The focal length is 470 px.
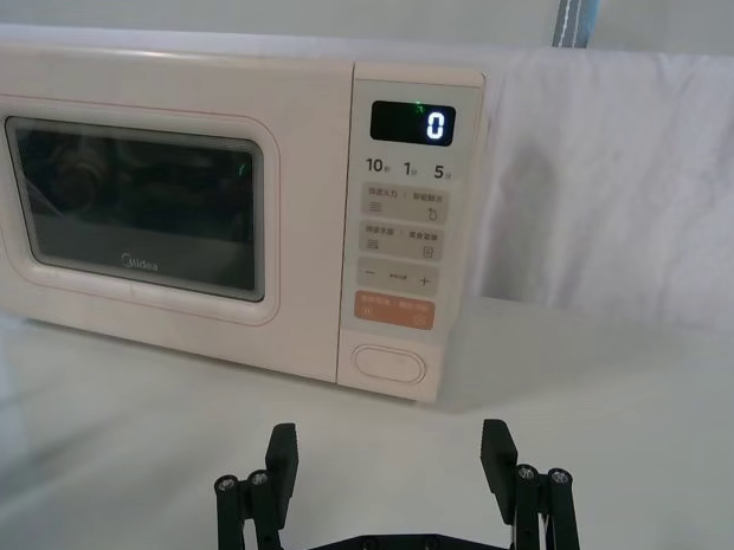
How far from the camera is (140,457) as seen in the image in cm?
30.7

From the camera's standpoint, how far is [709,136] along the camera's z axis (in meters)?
0.555

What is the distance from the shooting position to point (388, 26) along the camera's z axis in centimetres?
71.0

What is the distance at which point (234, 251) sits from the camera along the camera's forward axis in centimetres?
36.5

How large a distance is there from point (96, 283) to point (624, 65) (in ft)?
2.032

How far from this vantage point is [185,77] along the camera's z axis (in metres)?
0.318

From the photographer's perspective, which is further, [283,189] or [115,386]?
[115,386]

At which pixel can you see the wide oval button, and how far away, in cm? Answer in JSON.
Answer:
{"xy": [390, 362], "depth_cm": 35.9}

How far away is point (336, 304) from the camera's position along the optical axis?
1.156 ft

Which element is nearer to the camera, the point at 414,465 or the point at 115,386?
the point at 414,465

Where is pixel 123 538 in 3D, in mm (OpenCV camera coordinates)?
(-135, 146, 254)

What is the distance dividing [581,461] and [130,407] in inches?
13.35

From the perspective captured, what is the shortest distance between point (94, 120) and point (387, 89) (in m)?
0.223

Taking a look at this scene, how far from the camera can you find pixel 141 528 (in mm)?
261

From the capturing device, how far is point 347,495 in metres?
0.293

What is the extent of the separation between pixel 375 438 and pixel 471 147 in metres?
0.215

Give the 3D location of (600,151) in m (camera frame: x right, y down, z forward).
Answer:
(0.297, -0.157, 0.591)

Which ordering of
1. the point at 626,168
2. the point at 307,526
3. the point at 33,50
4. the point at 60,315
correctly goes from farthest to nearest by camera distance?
the point at 626,168 → the point at 60,315 → the point at 33,50 → the point at 307,526
